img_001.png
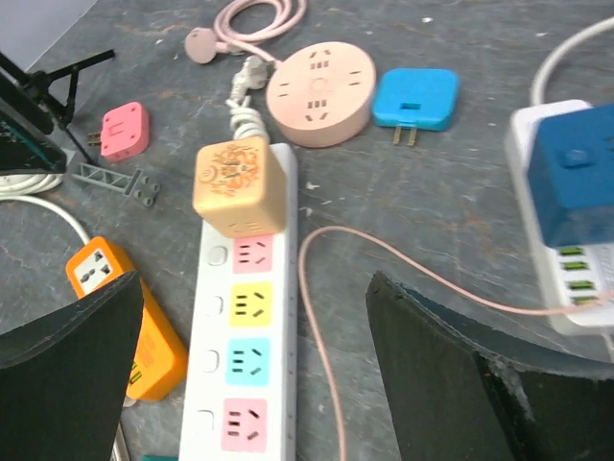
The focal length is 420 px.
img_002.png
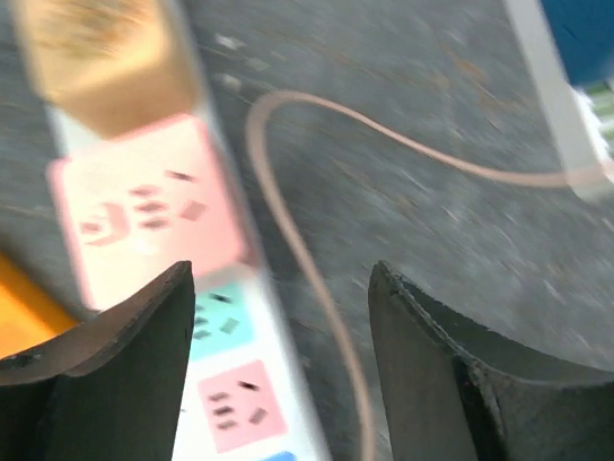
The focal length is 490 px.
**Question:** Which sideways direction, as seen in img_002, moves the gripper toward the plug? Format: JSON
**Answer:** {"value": "left"}

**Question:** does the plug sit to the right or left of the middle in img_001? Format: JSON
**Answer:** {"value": "right"}

